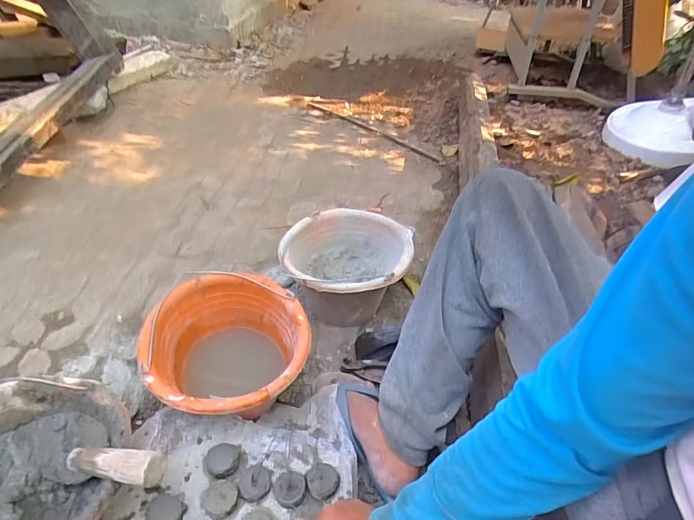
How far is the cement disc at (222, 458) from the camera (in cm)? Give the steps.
Endpoints: (203, 460), (239, 460)
Real size ≈ 5.2 cm
Size in pixels = 239 - 203 = 36 px
Focal length ≈ 430 px
Depth = focal length · real size / size in pixels = 430 · 5.2 / 36 = 62.1 cm
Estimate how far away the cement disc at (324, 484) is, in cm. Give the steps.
Endpoints: (322, 462), (322, 501)
Real size ≈ 5.3 cm
Size in pixels = 501 - 462 = 39 px
Depth = focal length · real size / size in pixels = 430 · 5.3 / 39 = 58.4 cm
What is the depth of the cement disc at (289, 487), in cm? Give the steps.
Endpoints: (289, 470), (289, 508)
Real size ≈ 5.2 cm
Size in pixels = 508 - 470 = 38 px
Depth = focal length · real size / size in pixels = 430 · 5.2 / 38 = 58.8 cm
